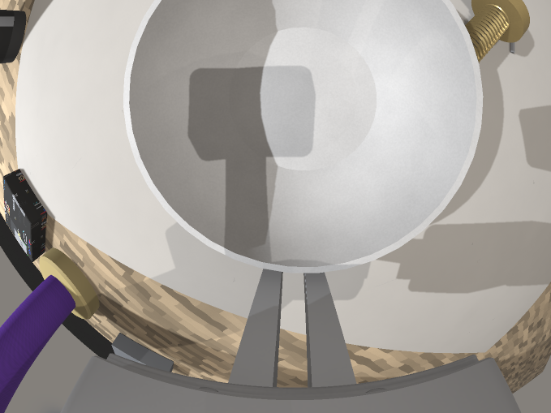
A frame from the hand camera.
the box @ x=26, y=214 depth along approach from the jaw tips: 0.6 centimeters.
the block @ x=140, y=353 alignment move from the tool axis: Left by 17.4 centimeters, down by 17.5 centimeters.
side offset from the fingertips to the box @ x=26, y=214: Left by 24.2 centimeters.
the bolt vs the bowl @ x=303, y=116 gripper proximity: The bowl.
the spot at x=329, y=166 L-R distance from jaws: Right by 1.6 centimeters.
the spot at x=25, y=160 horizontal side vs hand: Left.
